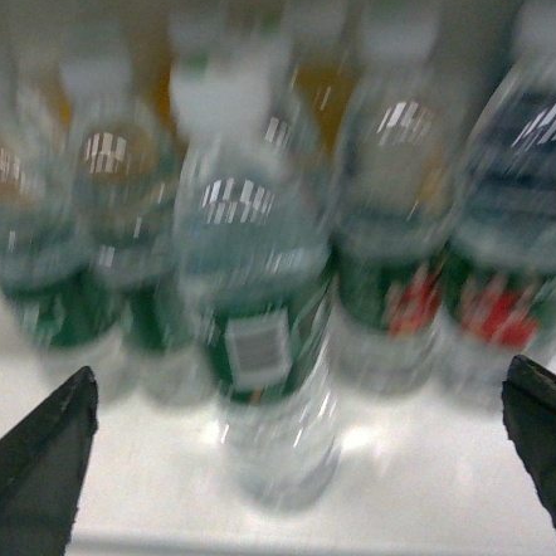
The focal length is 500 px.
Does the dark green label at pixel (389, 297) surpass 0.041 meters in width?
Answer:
yep
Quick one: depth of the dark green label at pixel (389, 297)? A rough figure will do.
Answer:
I'd estimate 26 centimeters.
